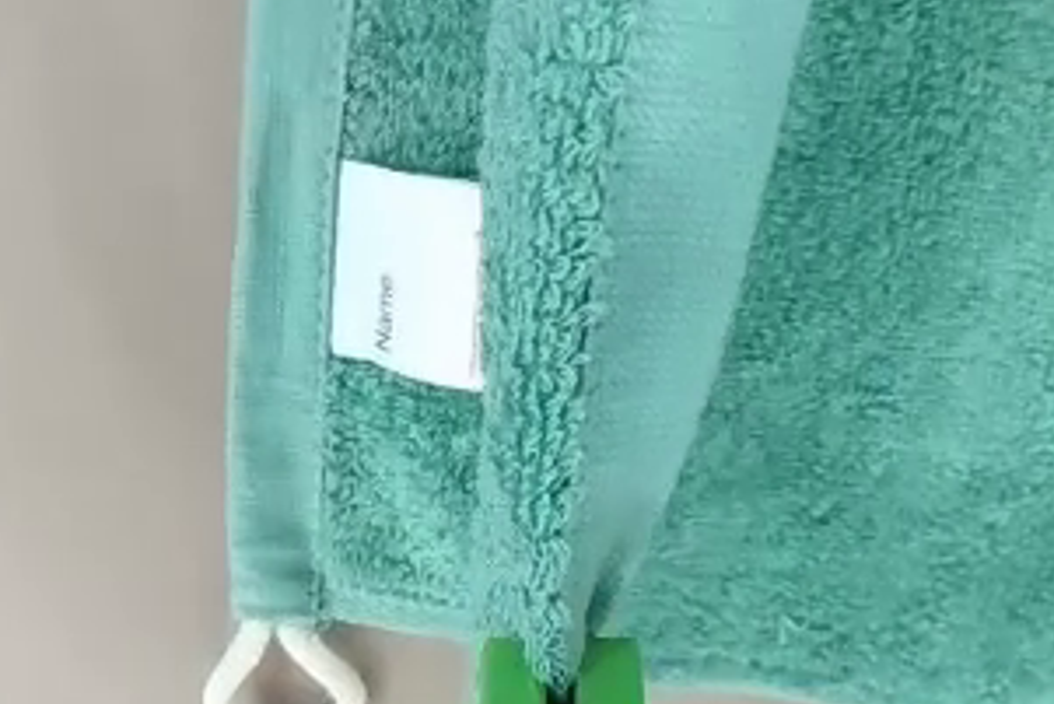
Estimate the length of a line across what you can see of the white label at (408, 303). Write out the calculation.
True span ≈ 3.2 cm
Edge pixels: (405, 377), (414, 178)
Span in the image = √((414 - 405)² + (377 - 178)²) = 199 px
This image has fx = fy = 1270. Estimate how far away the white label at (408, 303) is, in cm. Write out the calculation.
Depth = focal length · true span / span in the image = 1270 · 3.2 / 199 = 20.4 cm
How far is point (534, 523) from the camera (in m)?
0.146
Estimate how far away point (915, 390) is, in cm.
19.3
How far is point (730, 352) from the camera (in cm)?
19.3
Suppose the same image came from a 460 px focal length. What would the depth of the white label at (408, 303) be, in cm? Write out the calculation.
Depth = focal length · true span / span in the image = 460 · 3.2 / 199 = 7.4 cm
